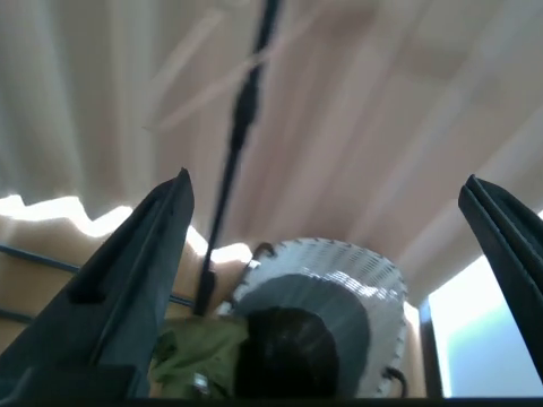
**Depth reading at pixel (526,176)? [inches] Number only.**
31.9

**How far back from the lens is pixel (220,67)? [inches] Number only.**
31.2

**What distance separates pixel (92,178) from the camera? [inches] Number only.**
44.9

